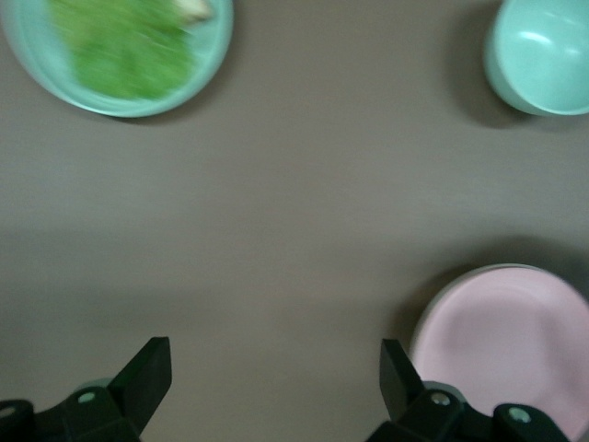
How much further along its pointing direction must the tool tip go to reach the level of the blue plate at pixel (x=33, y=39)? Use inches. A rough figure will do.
Roughly 7 inches
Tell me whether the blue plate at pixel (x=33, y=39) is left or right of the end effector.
Left
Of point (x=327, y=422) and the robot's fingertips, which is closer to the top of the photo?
The robot's fingertips
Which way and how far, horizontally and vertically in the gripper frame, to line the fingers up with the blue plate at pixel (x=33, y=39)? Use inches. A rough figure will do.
Left: 9 inches, up: 9 inches
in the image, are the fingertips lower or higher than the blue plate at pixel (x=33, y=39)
Lower
